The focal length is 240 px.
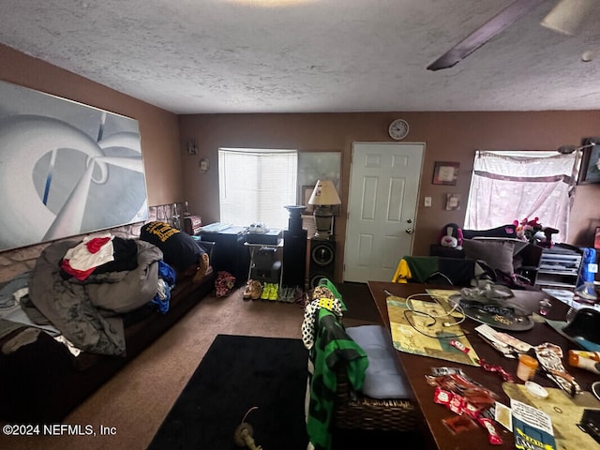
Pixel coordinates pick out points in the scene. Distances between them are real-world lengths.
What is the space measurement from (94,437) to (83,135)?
7.73 ft

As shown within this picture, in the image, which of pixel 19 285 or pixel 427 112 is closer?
pixel 19 285

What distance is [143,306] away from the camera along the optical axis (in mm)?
1897

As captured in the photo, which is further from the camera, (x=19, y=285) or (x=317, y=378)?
(x=19, y=285)

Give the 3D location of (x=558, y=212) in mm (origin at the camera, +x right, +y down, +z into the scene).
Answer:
(3320, -163, 3021)

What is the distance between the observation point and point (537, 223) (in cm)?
295

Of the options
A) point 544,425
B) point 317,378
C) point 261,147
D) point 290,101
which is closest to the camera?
point 544,425

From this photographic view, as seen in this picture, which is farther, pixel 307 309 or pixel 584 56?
pixel 584 56

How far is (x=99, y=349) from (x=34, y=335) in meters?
0.35

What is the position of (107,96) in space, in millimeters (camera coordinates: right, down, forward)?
(-1978, -1324, 2414)

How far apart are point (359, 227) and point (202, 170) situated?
2.53 meters

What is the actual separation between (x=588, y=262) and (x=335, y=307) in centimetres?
363

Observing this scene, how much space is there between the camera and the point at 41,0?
1.24m

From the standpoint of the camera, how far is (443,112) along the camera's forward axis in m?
3.04

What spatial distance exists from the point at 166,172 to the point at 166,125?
65 cm

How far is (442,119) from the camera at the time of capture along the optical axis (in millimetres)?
3055

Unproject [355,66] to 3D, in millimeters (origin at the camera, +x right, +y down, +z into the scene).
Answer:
(445, -1267, 1874)

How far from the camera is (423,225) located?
10.8ft

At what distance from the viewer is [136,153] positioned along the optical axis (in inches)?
108

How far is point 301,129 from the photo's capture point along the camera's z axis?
3.33 meters

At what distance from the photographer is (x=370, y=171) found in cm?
326

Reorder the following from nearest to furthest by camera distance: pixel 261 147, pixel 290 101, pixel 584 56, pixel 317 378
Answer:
pixel 317 378
pixel 584 56
pixel 290 101
pixel 261 147

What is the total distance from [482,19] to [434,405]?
191 centimetres
